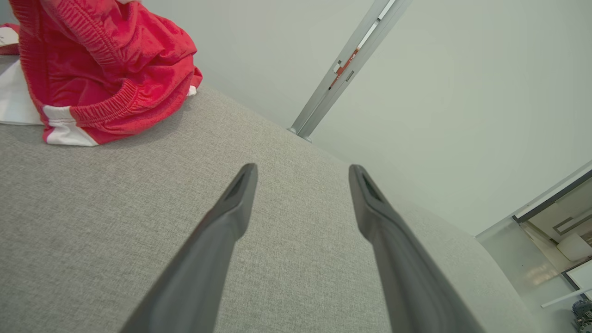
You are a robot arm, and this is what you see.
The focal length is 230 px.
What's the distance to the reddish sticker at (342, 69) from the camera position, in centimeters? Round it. The range from the camera to the reddish sticker at (342, 69) is 67 centimeters.
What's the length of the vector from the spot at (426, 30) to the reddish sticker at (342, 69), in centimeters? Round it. The actual distance between the spot at (426, 30) and the reddish sticker at (342, 69) is close to 24 centimeters.
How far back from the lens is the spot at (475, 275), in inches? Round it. The range from the camera to the spot at (475, 275) is 17 inches.
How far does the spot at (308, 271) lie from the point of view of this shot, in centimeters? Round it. Looking through the camera, the spot at (308, 271) is about 23 centimeters away.
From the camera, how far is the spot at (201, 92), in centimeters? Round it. Along the camera's viewing axis, the spot at (201, 92) is 39 centimeters out.
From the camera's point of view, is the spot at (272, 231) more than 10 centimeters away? yes
